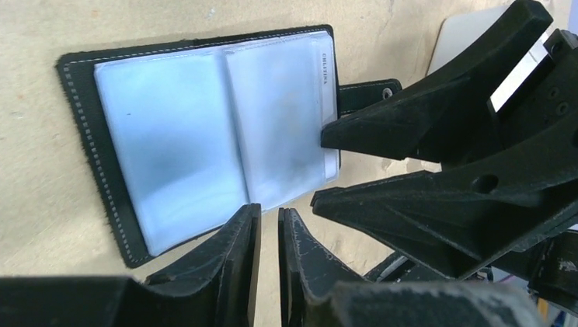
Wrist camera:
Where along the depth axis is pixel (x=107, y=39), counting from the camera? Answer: 14.5 centimetres.
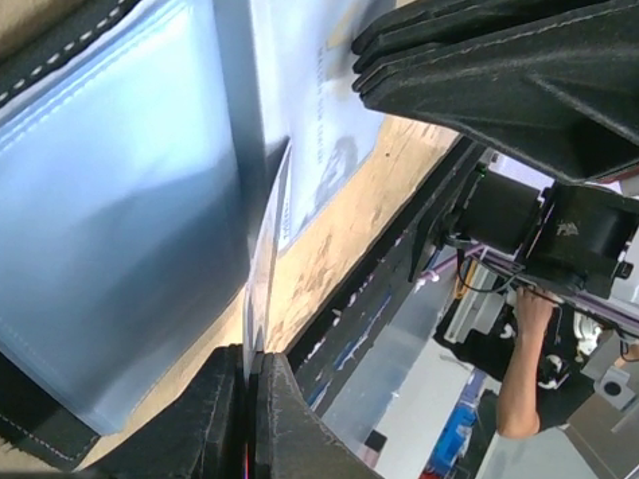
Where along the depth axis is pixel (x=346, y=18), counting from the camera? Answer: 13.6 centimetres.
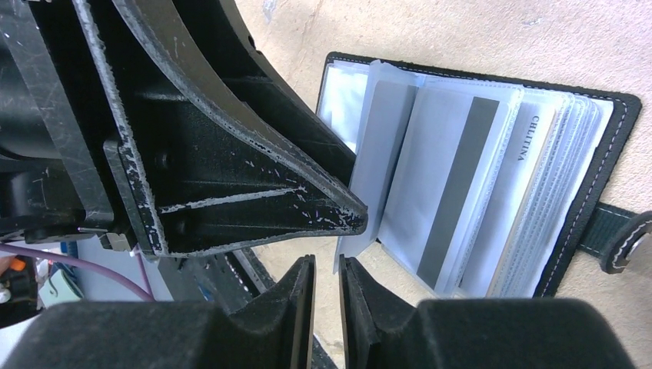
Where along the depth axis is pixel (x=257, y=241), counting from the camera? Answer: 13.3 centimetres.
